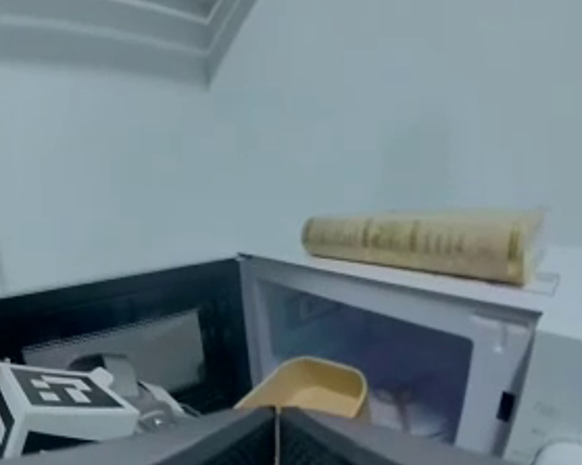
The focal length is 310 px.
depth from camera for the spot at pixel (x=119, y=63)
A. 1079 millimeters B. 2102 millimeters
A

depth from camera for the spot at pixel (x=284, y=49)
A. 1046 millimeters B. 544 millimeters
A

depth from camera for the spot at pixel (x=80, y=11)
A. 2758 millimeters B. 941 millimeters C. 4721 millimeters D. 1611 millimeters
B

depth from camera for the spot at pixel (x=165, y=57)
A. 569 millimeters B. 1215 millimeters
B

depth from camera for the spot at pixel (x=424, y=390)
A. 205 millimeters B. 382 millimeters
B

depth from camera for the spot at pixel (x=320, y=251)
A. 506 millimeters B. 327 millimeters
B

